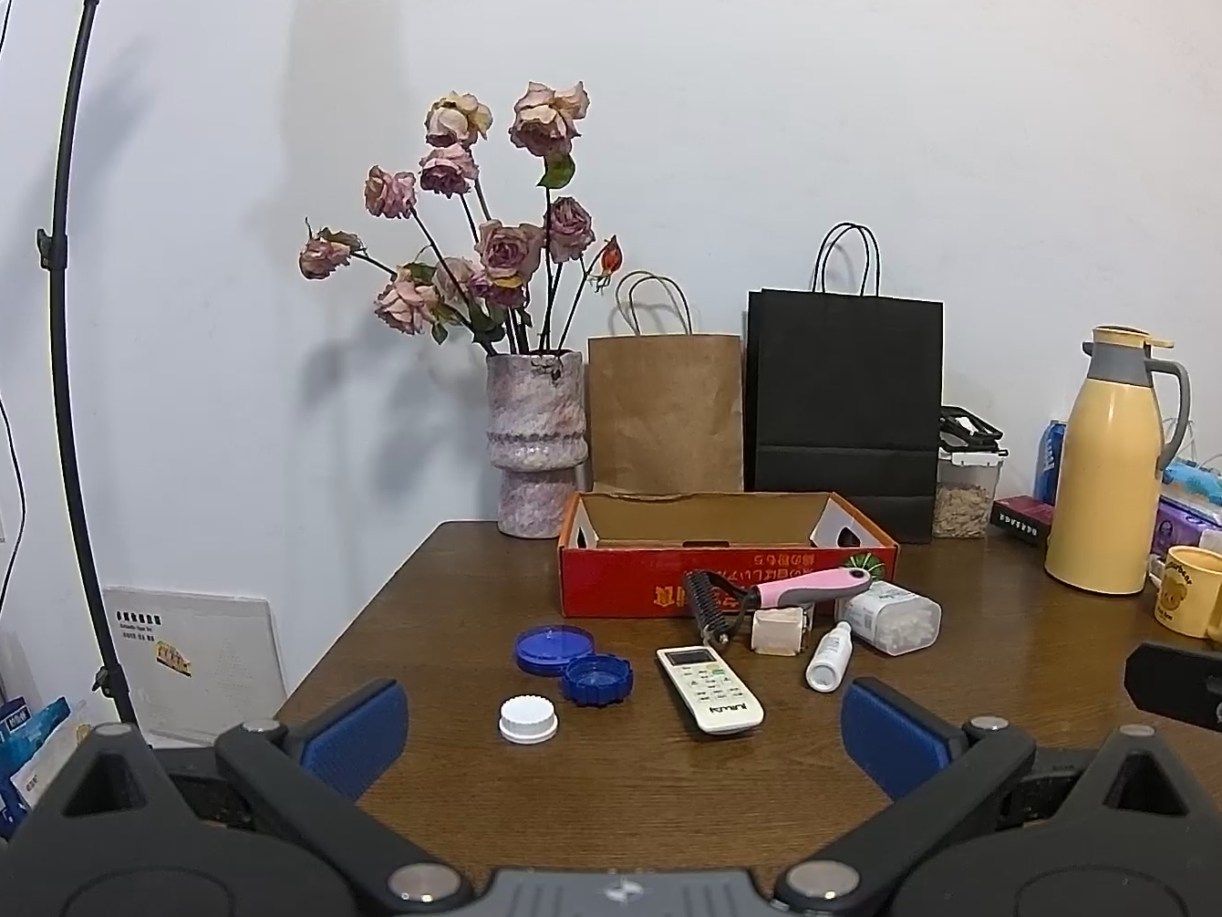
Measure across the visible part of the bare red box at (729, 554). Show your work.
Physical size ≈ 32.6 cm
Endpoints: (559, 556), (896, 554)
Size in pixels = √((896 − 559)² + (556 − 554)²) = 337 px
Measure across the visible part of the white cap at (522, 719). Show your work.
Physical size ≈ 3.8 cm
Endpoints: (500, 719), (556, 719)
Size in pixels = 556 − 500 = 56 px
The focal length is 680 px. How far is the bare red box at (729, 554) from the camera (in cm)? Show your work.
Distance = focal length × physical size / size in pixels = 680 × 32.6 / 337 = 65.8 cm
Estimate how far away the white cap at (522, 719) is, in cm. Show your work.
Distance = focal length × physical size / size in pixels = 680 × 3.8 / 56 = 46.1 cm
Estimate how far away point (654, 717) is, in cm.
47.5
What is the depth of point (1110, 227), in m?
0.85
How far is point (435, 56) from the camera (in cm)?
81.6
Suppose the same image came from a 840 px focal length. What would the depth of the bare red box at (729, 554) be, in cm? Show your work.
Distance = focal length × physical size / size in pixels = 840 × 32.6 / 337 = 81.3 cm
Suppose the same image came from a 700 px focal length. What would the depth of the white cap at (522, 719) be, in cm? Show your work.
Distance = focal length × physical size / size in pixels = 700 × 3.8 / 56 = 47.5 cm
